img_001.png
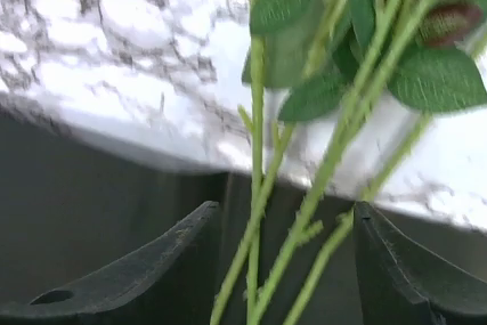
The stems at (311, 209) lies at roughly 20 centimetres from the camera.
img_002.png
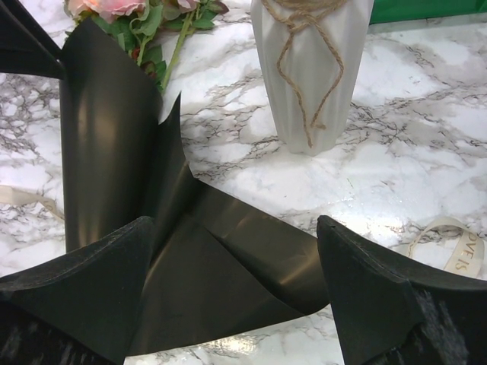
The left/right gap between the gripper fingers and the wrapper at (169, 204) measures 8 centimetres to the left.
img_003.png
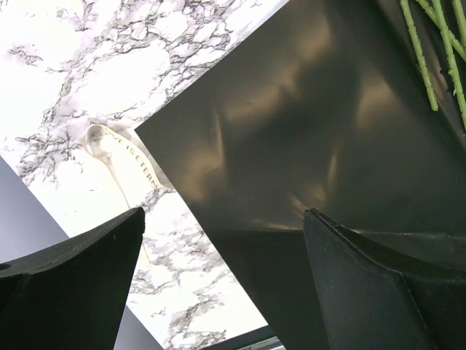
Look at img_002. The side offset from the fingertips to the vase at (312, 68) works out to 5 centimetres to the right.
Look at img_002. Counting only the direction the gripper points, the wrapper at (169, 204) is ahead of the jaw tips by 12 centimetres.
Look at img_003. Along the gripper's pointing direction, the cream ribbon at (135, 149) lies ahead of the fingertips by 16 centimetres.
